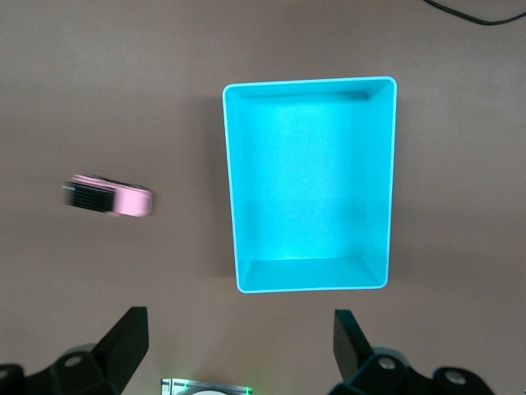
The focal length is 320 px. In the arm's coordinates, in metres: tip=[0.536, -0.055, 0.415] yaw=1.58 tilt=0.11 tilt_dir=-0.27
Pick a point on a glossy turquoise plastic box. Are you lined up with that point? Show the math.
Glossy turquoise plastic box: pixel (311, 143)
Where the gripper would land: (263, 181)
Error right in the picture ≈ 0.084 m
Error up in the picture ≈ 0.065 m
Picture right, in the arm's axes = (cos(yaw), sin(yaw)) = (cos(1.58), sin(1.58)) = (-0.009, 1.000)
Picture up, in the arm's axes = (-sin(yaw), cos(yaw)) = (-1.000, -0.009)
Move = error right · picture right + error up · picture up = 0.084 · (-0.009, 1.000) + 0.065 · (-1.000, -0.009) = (-0.066, 0.083) m
Goal = tip + move = (0.536, -0.055) + (-0.066, 0.083) = (0.470, 0.028) m
Distance to move = √((-0.066)² + 0.083²) = 0.106 m
Lined up (within 0.02 m)? 0.106 ≥ 0.02, so no
